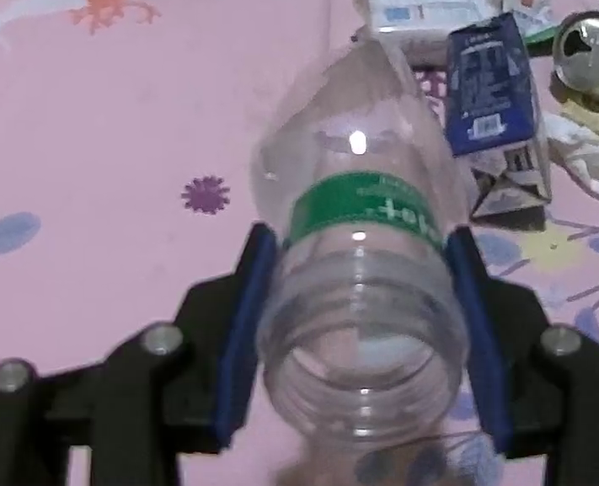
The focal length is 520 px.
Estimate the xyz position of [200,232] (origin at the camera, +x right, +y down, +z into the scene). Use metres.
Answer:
(-0.048, -0.004, 0.252)

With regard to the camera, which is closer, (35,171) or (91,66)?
(35,171)

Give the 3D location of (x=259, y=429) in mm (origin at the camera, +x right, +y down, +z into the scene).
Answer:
(-17, 74, 194)

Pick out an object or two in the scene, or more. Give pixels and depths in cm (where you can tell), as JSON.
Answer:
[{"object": "clear plastic bottle", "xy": [355, 211]}, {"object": "blue carton", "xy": [490, 86], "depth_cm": 23.3}, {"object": "pink floral tablecloth", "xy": [82, 127], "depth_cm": 30.5}]

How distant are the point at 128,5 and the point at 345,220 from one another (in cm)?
41.2

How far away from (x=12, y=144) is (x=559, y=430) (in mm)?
330

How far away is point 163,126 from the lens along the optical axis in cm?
30.3

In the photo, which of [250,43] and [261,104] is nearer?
[261,104]

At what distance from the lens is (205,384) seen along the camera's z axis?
80 mm

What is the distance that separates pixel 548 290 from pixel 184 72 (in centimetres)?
26.7

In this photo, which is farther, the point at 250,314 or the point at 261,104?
the point at 261,104

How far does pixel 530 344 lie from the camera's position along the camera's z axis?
0.081 meters

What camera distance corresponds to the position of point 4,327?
218mm

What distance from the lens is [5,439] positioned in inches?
2.54

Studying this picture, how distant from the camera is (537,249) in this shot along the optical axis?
9.31 inches

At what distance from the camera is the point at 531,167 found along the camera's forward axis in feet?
0.696

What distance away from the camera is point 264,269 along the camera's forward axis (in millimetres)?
105

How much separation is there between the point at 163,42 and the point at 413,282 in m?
0.344
